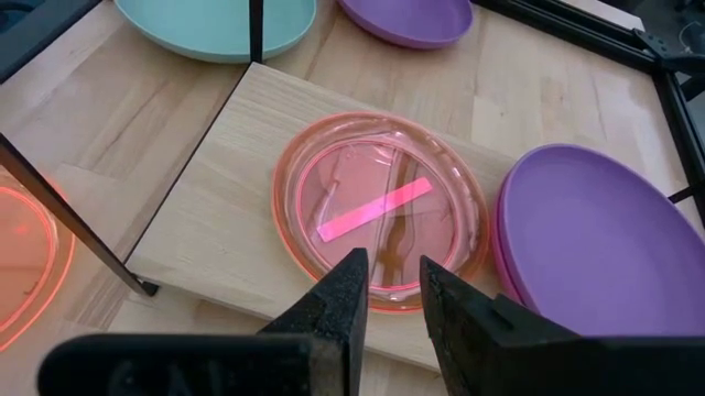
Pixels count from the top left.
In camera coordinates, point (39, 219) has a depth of 241 mm.
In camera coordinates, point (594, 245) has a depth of 282 mm.
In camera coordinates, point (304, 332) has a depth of 60 mm.
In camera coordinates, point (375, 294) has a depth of 216 mm.
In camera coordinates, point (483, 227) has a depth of 260 mm.
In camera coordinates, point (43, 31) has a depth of 104 mm.
